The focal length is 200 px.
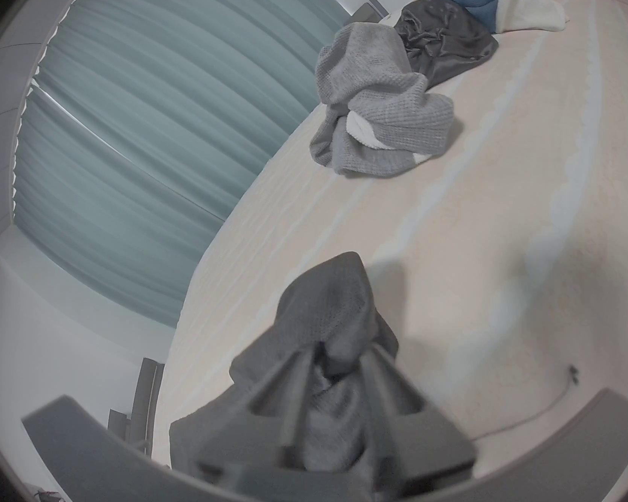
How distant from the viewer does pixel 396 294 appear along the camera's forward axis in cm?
10.5

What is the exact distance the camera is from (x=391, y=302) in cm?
10.5

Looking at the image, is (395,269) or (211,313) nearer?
(395,269)

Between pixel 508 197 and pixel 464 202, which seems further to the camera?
pixel 464 202

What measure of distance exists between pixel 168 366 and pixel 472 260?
977 mm

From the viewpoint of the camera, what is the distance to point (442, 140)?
4.40 inches

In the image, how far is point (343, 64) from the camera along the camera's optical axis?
14.8 centimetres

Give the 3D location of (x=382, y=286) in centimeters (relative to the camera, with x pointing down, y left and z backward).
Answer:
(2.2, -4.2, -11.5)

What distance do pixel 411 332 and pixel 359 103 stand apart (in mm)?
179

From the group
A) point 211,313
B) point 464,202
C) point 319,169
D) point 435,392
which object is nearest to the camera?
point 435,392

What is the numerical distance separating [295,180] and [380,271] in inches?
11.50

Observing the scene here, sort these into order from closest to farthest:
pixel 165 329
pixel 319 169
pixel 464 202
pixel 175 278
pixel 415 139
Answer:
pixel 464 202, pixel 415 139, pixel 319 169, pixel 175 278, pixel 165 329

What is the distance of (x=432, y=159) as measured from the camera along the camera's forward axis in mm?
128

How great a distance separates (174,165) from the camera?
3.604 ft

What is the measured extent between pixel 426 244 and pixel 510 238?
4.7cm

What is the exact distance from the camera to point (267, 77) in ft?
3.039

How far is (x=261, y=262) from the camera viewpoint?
0.285 m

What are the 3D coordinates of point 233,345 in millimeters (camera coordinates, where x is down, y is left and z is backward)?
(122, 106, -232)

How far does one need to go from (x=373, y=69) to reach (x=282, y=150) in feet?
2.389

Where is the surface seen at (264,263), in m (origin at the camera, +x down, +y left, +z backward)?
(0.018, 0.069, -0.274)

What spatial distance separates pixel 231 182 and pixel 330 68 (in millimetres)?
1276

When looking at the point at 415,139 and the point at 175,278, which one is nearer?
the point at 415,139

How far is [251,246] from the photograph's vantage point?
14.43 inches
